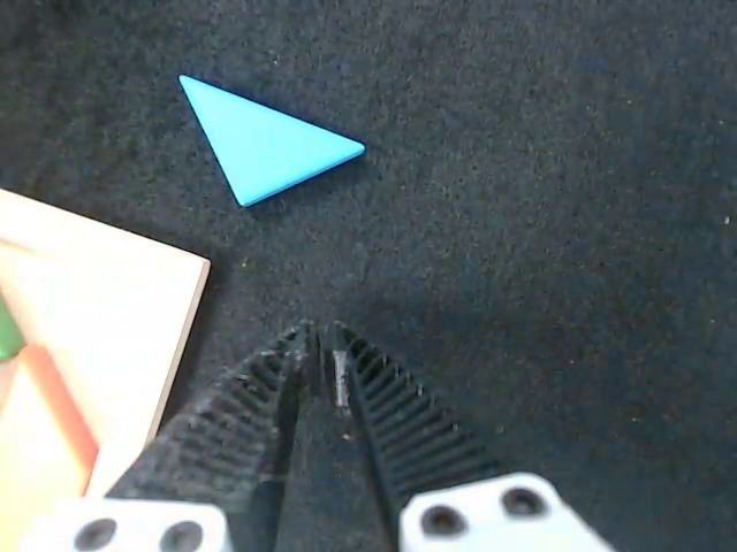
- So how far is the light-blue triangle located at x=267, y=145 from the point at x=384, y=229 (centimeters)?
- ~3.7 centimeters.
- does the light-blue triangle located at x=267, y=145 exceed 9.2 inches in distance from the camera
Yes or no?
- No.
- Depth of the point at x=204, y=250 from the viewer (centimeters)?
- ~13.7 centimeters.
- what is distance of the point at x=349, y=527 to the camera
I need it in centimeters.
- ~14.3 centimeters.
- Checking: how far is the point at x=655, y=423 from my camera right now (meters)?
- ~0.148 meters.
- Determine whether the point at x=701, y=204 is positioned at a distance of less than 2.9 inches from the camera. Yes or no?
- No.
